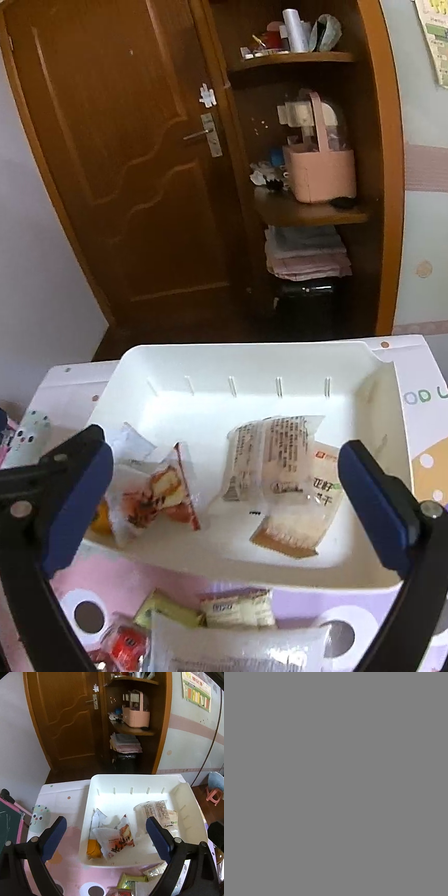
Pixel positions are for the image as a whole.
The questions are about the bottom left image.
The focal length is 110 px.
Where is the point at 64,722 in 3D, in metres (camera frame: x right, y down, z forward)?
(-0.552, -0.745, 1.008)

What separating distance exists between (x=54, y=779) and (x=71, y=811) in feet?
4.103

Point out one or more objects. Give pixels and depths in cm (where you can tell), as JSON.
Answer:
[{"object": "pink stool", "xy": [214, 794]}, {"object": "white bin", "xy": [140, 779], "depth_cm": 32.0}, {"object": "white stick packet", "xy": [99, 820], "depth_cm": 28.8}, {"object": "clear printed bread packet", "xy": [154, 810]}, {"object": "cake packet", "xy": [116, 841], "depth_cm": 20.8}]

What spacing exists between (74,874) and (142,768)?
1060 mm

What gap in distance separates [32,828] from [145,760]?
3.305 feet

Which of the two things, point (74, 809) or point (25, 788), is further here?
point (25, 788)

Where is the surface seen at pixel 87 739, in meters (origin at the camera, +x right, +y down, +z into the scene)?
(-0.301, -0.571, 1.239)

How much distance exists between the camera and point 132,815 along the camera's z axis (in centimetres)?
31.6

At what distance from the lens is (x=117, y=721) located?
2.948 feet

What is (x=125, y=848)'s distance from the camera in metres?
0.244

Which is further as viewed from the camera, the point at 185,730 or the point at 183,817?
the point at 185,730

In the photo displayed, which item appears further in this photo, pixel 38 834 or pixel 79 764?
pixel 79 764

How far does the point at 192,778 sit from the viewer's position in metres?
1.097

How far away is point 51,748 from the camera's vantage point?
4.012ft

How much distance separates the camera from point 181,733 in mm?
651

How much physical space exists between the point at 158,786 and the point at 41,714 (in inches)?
54.81

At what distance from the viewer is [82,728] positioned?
111.4 centimetres

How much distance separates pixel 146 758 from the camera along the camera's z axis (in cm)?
95.6
